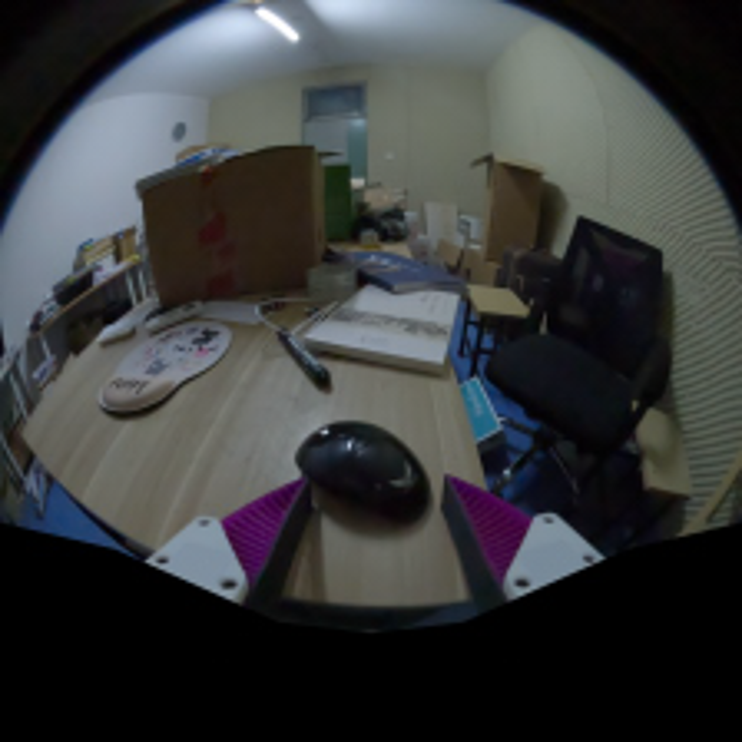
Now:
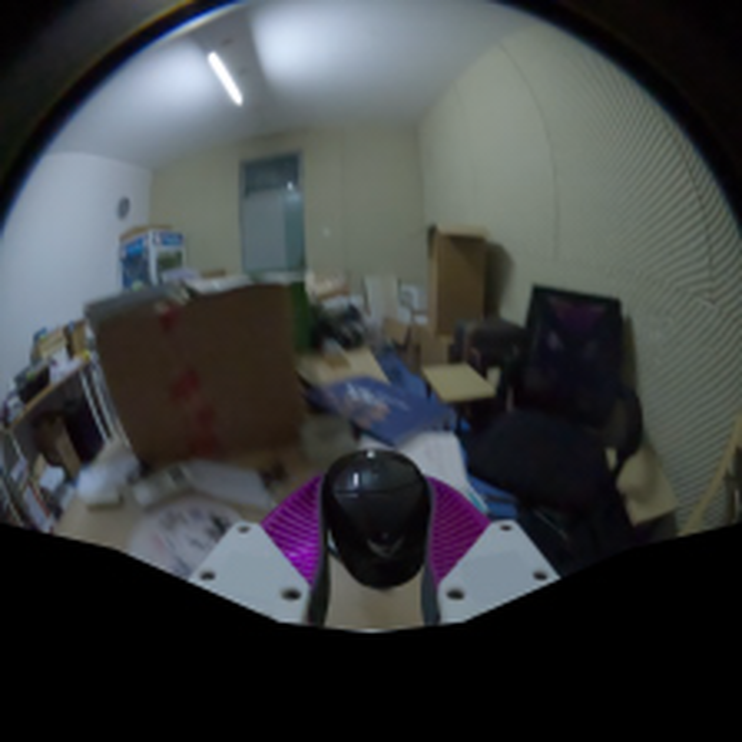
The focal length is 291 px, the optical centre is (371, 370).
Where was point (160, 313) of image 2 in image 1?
[201, 171]
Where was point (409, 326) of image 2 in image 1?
[462, 250]
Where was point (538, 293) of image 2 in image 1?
[582, 223]
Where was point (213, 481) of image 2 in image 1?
[219, 311]
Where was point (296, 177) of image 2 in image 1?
[361, 104]
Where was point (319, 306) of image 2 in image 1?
[365, 205]
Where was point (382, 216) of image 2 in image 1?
[447, 148]
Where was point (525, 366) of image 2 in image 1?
[562, 291]
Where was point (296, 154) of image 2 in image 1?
[361, 84]
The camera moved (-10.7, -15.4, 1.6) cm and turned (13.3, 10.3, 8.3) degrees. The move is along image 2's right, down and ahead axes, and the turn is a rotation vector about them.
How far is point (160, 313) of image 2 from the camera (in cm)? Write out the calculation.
Same point in image 1: (201, 171)
Lens distortion: too large to triangulate
Depth by eye: about 39.3 cm
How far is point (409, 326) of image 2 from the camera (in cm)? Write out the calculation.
Same point in image 1: (462, 250)
Lens distortion: too large to triangulate
Depth by eye: about 255.0 cm
